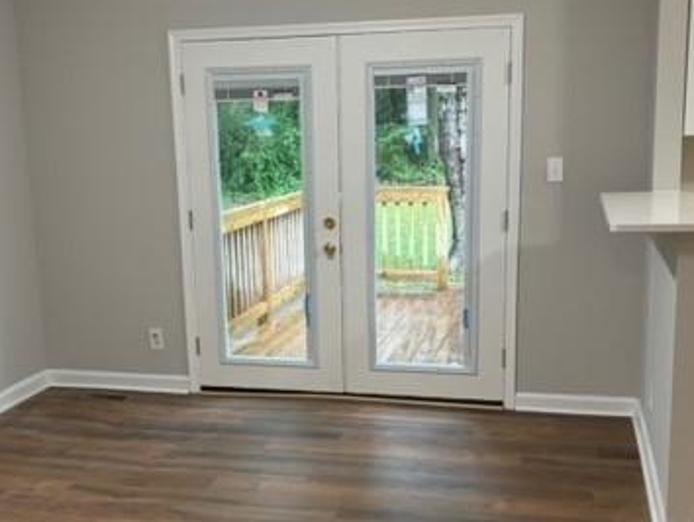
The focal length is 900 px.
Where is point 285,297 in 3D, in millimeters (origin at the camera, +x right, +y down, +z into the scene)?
(-343, 203, 4975)

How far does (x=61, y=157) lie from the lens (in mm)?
5056

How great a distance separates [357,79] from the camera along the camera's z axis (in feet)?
15.2

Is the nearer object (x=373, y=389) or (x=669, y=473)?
(x=669, y=473)

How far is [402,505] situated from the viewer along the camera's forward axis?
3535mm

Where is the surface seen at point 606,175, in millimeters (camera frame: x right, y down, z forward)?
(1263, -412, 4439)

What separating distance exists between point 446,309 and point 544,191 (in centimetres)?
79

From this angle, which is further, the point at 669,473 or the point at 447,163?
the point at 447,163

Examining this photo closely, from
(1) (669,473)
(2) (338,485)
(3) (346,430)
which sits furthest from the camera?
(3) (346,430)

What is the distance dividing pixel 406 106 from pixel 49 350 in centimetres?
252

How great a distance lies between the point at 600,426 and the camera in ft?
14.5

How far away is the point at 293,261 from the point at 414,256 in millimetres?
674

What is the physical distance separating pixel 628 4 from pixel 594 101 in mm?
453

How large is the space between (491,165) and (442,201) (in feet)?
1.00

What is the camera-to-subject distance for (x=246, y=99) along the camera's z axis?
4.82 metres

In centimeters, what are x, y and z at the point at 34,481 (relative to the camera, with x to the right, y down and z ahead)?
(-136, 96, 384)

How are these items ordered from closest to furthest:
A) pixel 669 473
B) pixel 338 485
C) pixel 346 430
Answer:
pixel 669 473, pixel 338 485, pixel 346 430

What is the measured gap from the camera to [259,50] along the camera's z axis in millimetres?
4730

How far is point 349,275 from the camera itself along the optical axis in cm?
480

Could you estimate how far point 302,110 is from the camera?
4.74m

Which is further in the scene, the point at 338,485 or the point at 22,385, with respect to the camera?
the point at 22,385

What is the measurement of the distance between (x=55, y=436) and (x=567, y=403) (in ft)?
8.55

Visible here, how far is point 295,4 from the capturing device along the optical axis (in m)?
4.64
